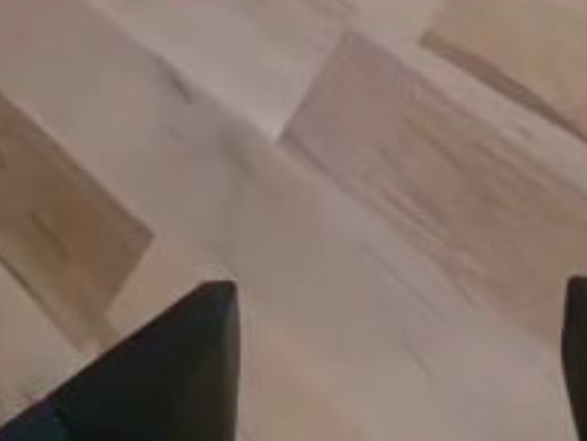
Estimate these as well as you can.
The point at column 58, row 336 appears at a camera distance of 30cm.
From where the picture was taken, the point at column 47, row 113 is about 32cm away.
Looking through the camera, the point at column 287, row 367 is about 25cm away.
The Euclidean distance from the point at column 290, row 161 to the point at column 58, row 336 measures 10cm.
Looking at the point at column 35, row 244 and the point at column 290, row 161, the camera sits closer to the point at column 290, row 161.
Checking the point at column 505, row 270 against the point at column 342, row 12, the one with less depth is the point at column 505, row 270.
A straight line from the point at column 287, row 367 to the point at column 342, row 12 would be 10cm long.
